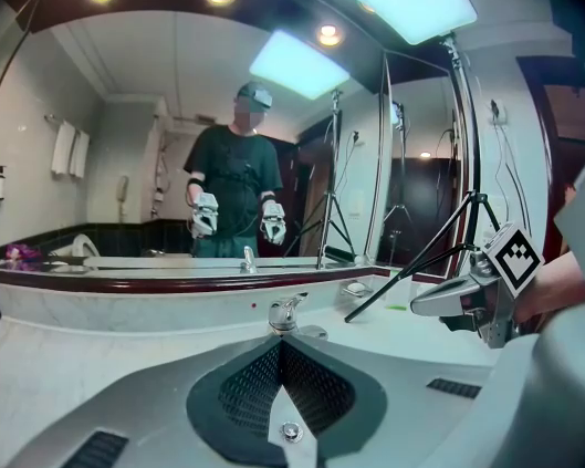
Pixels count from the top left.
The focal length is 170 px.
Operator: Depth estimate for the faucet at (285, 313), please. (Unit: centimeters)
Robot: I'd estimate 28.4 cm.
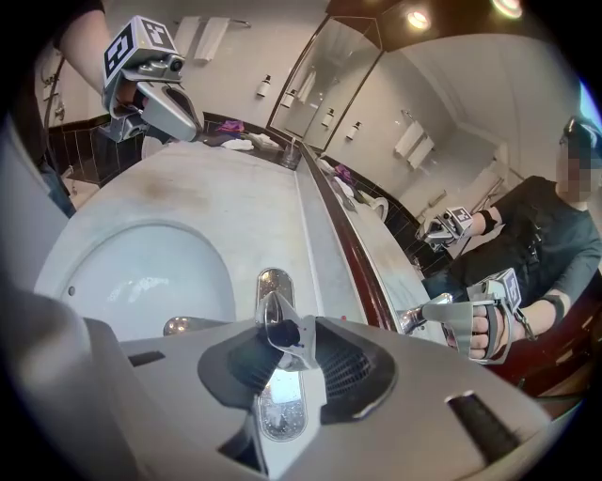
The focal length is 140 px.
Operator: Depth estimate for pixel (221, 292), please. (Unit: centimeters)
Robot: I'd estimate 20.5 cm.
